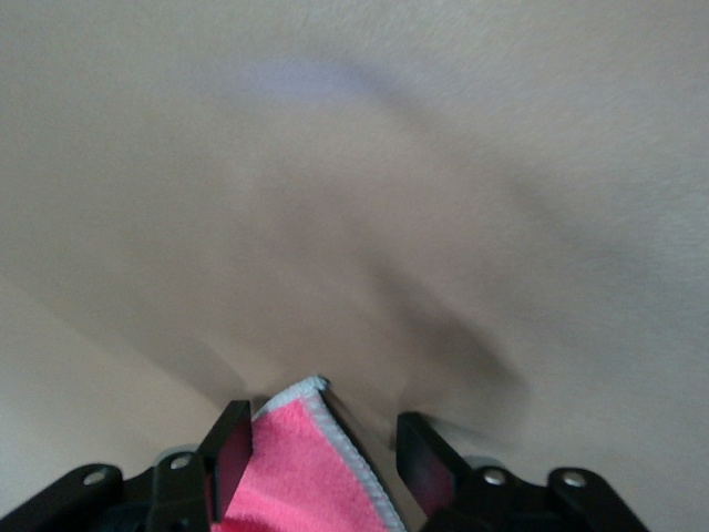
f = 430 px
I want to know how far the spot at pixel x=126, y=156 is from the camera. Use millimeters. Return JSON.
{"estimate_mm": 132}
What depth does the camera see the spot at pixel x=314, y=296 at (millimeters)? Return JSON.
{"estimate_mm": 132}
Work out how far the spot at pixel x=279, y=399 is from the spot at pixel x=357, y=487. Use millimeters. Return JSON.
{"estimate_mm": 39}
What's the as-the-crow-flies distance from the spot at pixel x=314, y=296 to the spot at pixel x=180, y=137 (millimeters)? Return JSON.
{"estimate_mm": 61}
